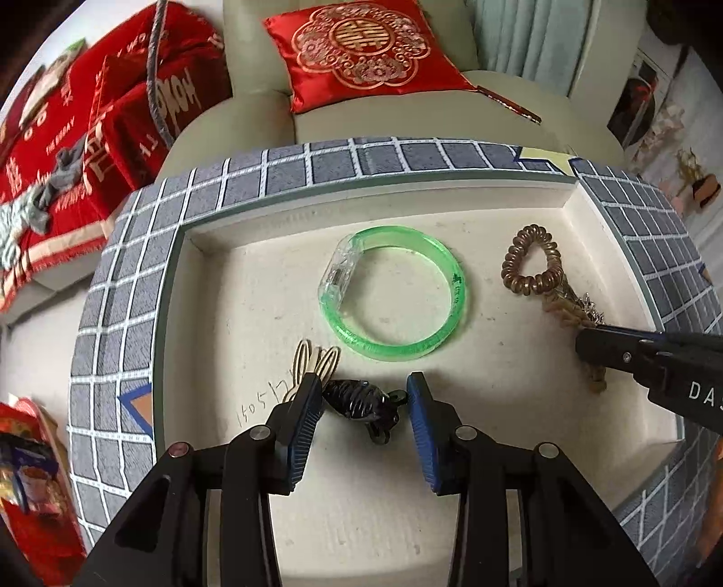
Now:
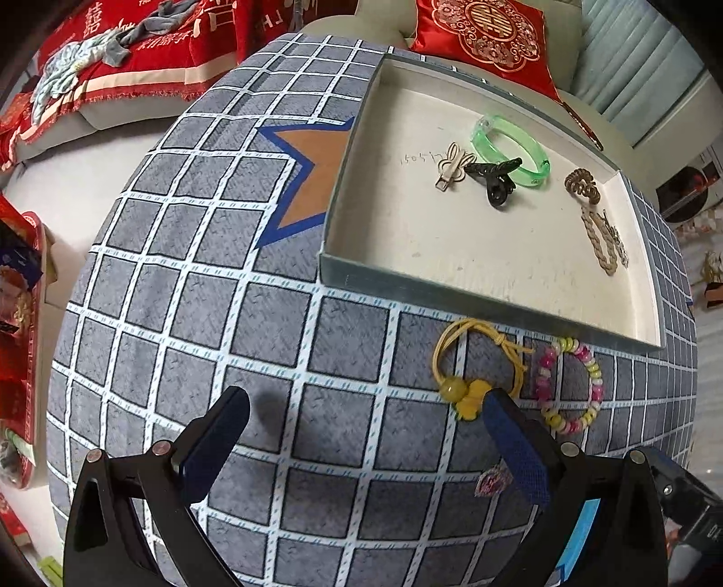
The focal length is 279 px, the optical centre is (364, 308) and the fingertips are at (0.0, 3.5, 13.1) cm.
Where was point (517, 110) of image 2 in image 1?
[395, 192]
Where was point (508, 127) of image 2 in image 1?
[386, 237]
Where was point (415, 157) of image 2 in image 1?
[254, 405]
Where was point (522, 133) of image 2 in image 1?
[411, 236]
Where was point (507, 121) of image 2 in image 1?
[381, 226]
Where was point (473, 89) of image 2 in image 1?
[318, 202]
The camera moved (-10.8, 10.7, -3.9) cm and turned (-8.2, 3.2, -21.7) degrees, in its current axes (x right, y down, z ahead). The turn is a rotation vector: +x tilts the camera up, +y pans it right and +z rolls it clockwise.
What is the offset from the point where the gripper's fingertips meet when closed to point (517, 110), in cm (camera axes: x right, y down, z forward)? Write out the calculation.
Match in image 1: (395, 192)
Lens distortion: too large to triangulate
Depth by eye ≈ 18.4 cm
Right of the camera ≈ 14.4 cm
Down from the camera ≈ -18.7 cm
From the fingertips = (right, down, depth) - fingertips = (14.4, -18.7, 18.4) - (0.0, 3.5, 13.1) = (14.4, -22.2, 5.3) cm
If I closed now, would that point be between the fingertips? no
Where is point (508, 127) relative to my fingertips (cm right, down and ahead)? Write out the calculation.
Match in image 1: (386, 237)
Lens distortion: too large to triangulate
Depth by eye ≈ 18.7 cm
Right of the camera ≈ 12.9 cm
Down from the camera ≈ -16.3 cm
From the fingertips = (right, down, depth) - fingertips = (12.9, -16.3, 18.7) - (0.0, 3.5, 13.1) = (12.9, -19.8, 5.6) cm
If I closed now, would that point be between the fingertips? no
